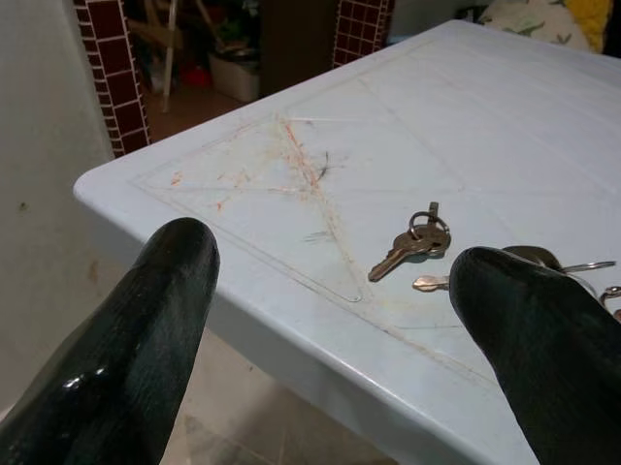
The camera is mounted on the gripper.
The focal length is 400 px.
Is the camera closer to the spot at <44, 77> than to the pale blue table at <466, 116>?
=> no
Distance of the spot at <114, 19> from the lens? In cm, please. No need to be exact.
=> ~55 centimetres
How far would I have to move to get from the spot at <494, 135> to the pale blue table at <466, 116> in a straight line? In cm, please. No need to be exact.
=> ~4 centimetres
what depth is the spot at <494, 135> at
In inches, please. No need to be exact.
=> ~14 inches
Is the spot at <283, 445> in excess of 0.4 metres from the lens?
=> yes
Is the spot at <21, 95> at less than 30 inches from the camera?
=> yes
